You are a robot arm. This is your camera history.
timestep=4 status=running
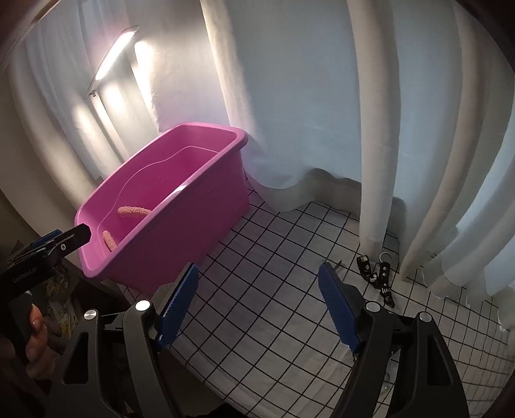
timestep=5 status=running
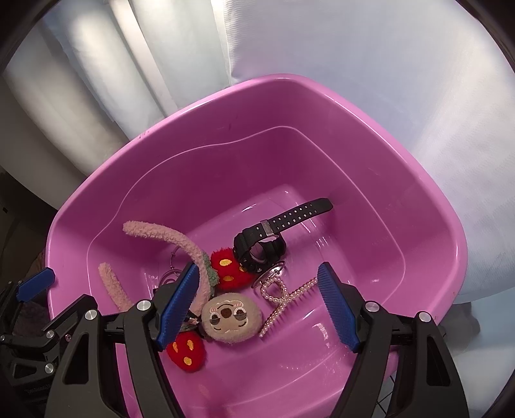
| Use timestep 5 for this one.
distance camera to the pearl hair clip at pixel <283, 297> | 22.5 cm |
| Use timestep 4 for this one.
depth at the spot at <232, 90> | 26.0 cm |
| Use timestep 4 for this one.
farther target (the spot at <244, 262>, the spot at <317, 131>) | The spot at <244, 262> |
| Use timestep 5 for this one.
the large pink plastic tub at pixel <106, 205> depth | 18.0 cm |
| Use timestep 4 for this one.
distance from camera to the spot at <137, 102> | 48.2 cm |
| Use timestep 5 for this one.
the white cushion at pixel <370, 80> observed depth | 13.8 cm |
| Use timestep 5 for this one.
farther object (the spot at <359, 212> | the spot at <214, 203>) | The spot at <214, 203> |
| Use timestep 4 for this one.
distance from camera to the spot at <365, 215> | 28.2 cm |
